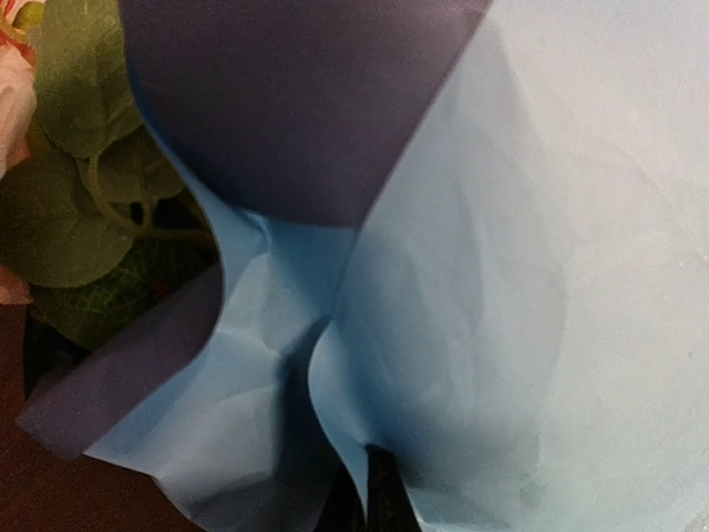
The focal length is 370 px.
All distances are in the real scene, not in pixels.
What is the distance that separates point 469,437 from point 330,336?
4.2 cm

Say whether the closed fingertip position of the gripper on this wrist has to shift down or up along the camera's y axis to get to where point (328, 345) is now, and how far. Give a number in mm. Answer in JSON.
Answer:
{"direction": "up", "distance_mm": 37}

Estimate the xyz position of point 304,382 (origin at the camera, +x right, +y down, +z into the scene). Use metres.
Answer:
(-0.015, 0.026, 0.089)

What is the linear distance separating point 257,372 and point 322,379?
1.6 centimetres

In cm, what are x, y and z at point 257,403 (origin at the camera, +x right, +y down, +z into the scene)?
(-2.6, 3.1, 8.6)

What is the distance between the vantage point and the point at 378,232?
0.249ft

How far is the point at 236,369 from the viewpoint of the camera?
8.4 cm

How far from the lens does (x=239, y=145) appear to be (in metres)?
0.067

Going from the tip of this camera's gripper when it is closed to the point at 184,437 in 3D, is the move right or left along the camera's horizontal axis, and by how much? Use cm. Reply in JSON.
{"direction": "left", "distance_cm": 4.8}

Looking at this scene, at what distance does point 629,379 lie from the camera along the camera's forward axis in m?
0.073

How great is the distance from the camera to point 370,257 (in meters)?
0.078

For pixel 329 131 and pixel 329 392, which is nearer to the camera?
pixel 329 131

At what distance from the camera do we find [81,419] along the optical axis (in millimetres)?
80

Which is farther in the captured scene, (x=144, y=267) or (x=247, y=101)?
(x=144, y=267)

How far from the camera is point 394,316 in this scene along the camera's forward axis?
7.9 cm

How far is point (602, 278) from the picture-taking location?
71mm

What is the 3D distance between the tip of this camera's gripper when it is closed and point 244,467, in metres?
0.033

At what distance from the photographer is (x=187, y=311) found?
0.081 metres

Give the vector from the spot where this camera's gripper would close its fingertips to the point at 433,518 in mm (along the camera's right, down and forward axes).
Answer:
(20, 19, 2)

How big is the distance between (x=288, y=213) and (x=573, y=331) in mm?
67

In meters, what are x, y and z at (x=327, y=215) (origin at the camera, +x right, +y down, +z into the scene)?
(-0.007, -0.013, 0.075)

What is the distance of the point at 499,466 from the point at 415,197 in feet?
0.225

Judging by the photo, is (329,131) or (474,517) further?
(474,517)

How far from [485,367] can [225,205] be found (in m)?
0.066

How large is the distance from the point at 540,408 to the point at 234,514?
87 mm
